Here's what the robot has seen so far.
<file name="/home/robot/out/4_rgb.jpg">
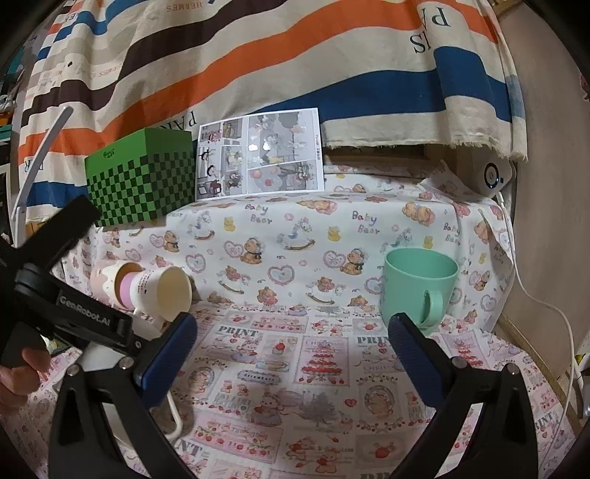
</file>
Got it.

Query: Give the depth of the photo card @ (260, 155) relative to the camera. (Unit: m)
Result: 0.357 m, roughly.
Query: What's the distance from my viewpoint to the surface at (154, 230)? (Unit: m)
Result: Around 0.296 m.
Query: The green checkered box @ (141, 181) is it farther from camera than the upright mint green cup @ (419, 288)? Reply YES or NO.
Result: YES
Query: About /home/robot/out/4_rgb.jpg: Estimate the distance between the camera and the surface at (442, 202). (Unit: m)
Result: The depth is 0.252 m.
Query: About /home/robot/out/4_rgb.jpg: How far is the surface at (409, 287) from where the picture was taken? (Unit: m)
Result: 0.205 m or so.
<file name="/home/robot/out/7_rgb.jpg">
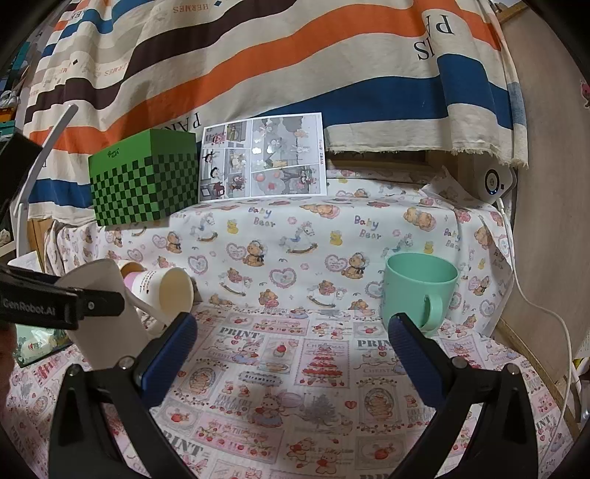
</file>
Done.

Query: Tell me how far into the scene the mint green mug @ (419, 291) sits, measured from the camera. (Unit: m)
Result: 0.199 m from the camera.
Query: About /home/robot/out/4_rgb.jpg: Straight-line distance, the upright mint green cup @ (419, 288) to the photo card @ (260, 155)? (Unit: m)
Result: It comes to 0.311 m.
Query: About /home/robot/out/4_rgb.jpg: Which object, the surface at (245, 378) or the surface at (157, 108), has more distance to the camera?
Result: My answer is the surface at (157, 108).
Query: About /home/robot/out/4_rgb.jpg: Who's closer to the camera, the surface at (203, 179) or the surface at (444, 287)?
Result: Should be the surface at (444, 287).
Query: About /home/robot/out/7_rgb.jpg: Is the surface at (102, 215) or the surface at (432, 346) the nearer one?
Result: Closer: the surface at (432, 346)
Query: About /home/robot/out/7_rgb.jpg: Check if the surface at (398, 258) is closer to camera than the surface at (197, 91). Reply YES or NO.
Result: YES
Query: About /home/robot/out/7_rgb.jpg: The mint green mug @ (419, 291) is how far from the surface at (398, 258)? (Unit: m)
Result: About 0.077 m.
